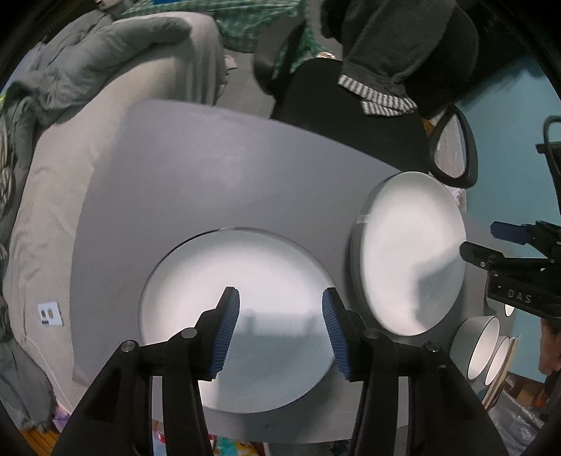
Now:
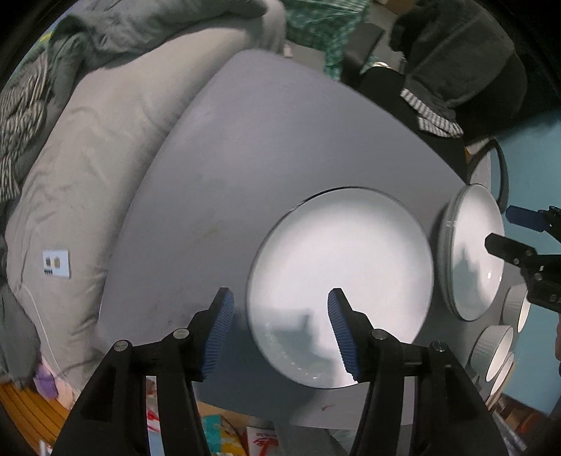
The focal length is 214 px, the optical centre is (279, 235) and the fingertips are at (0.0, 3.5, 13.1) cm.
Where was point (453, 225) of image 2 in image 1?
[363, 220]
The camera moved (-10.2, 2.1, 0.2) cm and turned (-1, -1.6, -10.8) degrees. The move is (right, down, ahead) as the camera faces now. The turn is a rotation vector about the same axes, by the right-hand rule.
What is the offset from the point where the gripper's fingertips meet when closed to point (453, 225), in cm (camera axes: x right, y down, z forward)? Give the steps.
Same point in image 1: (363, 220)
Lens distortion: too large to triangulate
Depth ≈ 16.6 cm
Right of the camera ≈ 17.8 cm
Down from the camera ≈ -1.1 cm
Offset = (right, down, depth) - fingertips = (17.8, -1.1, 16.6) - (0.0, 3.5, 13.1) = (17.8, -4.6, 3.5) cm
If I closed now, would that point be between the fingertips? no
